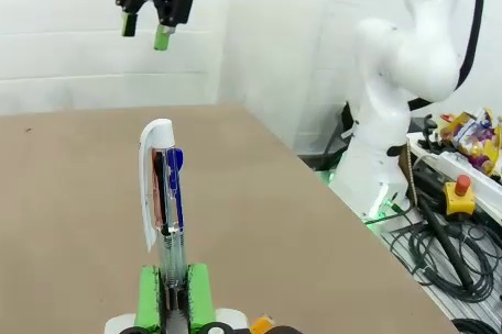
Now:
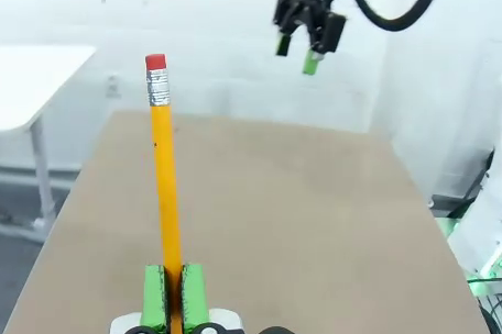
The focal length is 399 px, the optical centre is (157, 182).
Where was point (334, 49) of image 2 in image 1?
[185, 20]
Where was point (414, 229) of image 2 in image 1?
[296, 185]
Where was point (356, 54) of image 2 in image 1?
[198, 31]
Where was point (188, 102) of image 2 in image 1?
[32, 105]
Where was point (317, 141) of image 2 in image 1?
[176, 117]
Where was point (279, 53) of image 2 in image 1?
[125, 34]
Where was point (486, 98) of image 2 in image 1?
[333, 55]
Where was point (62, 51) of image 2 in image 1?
out of view
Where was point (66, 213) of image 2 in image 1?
out of view
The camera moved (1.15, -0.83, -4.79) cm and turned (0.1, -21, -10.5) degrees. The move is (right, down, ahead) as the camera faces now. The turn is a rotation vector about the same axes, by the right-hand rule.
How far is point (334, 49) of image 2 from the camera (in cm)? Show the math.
Match in image 1: (185, 20)
Lens distortion: too large to triangulate
Depth by eye ≈ 50.7 cm
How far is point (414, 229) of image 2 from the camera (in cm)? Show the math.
Match in image 1: (296, 185)
Lens distortion: too large to triangulate
Depth by eye ≈ 53.1 cm
